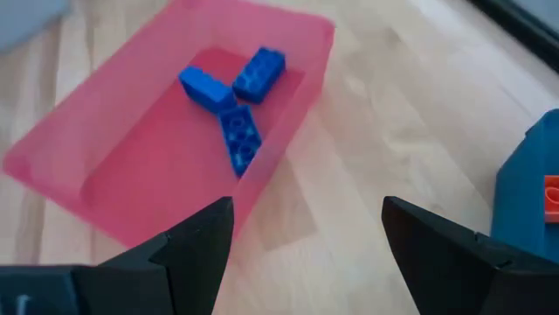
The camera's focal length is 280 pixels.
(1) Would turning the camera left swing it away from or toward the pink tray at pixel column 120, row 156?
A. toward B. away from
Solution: A.
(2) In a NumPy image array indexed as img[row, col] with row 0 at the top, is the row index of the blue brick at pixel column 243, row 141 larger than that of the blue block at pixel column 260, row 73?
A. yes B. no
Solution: A.
